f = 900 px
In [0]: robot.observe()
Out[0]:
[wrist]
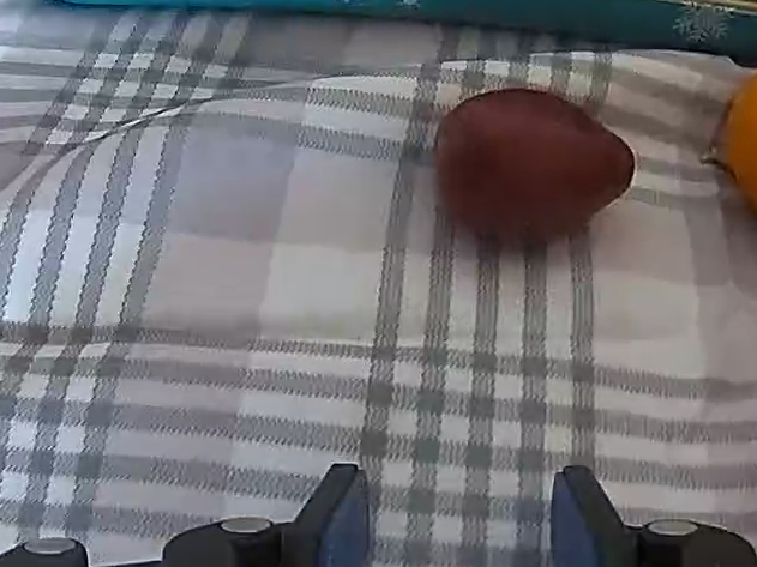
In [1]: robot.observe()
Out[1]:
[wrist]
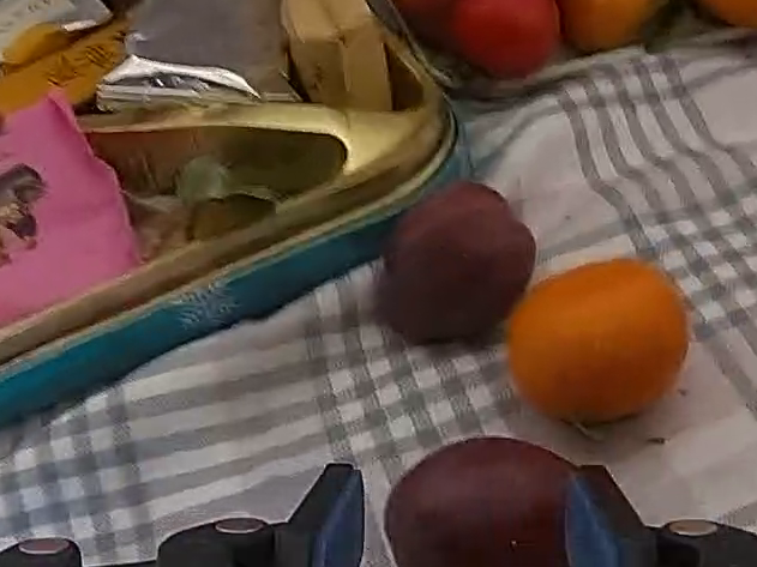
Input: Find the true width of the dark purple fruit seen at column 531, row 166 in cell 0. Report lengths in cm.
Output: 4.5 cm.
